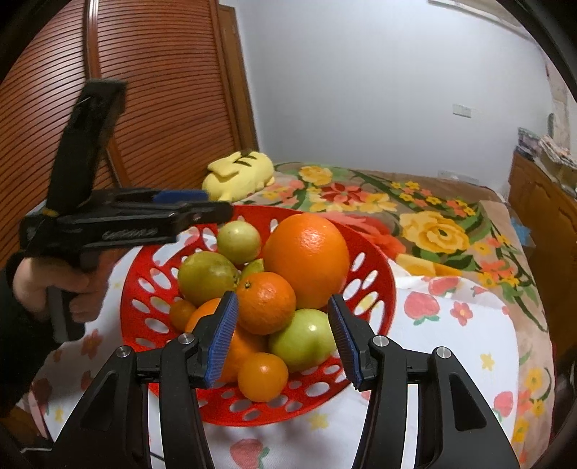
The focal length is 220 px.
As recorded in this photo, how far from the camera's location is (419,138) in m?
1.43

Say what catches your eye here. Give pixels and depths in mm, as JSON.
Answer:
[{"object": "red perforated basket", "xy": [378, 285], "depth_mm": 154}, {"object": "yellow plush toy", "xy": [239, 175], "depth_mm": 951}, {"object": "slatted wooden wardrobe", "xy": [151, 90], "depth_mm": 611}]

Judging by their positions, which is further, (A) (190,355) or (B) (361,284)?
(B) (361,284)

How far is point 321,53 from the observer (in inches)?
52.58

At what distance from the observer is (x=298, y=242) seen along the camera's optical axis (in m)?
0.17

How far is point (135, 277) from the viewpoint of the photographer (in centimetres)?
18.8

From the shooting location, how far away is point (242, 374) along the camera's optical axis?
13.0 centimetres

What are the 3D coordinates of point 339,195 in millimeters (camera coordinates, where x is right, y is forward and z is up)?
(268, 1008, 205)

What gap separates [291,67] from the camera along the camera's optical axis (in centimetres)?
152.0

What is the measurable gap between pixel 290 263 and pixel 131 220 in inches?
4.59

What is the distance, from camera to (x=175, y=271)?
0.24 m

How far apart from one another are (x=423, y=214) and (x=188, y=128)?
1.09 m

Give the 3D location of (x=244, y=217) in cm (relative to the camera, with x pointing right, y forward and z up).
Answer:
(-4.6, 27.1, 2.7)

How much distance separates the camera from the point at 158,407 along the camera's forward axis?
0.16 metres

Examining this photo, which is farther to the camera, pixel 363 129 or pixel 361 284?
pixel 363 129

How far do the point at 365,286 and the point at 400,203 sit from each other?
34.56 inches

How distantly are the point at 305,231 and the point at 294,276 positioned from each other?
3.7 cm

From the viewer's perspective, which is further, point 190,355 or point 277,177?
point 277,177
